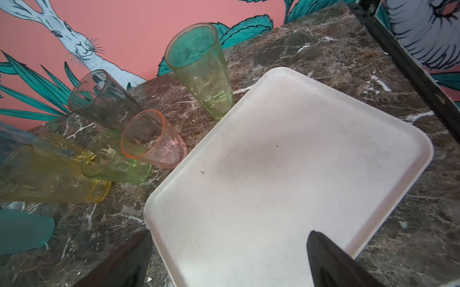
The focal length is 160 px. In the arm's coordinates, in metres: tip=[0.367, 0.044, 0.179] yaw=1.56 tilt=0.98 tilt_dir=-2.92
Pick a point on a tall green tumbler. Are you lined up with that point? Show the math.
Tall green tumbler: at (194, 41)
Where the gripper would land if lowered vertically: (263, 238)
Gap right in the image ≈ -0.064 m
Gap up in the image ≈ 0.263 m
Image right, in the arm's axes = (cos(yaw), sin(yaw)) = (cos(1.56), sin(1.56)) = (0.011, 1.000)
Image up, in the arm's axes = (-sin(yaw), cos(yaw)) = (-1.000, 0.011)
Move = gap right × image right + gap up × image up = -0.064 × (0.011, 1.000) + 0.263 × (-1.000, 0.011) = (-0.264, -0.061) m
Goal = tip + move = (0.367, 0.044) + (-0.264, -0.061) = (0.103, -0.017) m
Distance to move = √((-0.264)² + (-0.061)²) = 0.271 m
Lined up (within 0.02 m)? 0.271 ≥ 0.02, so no
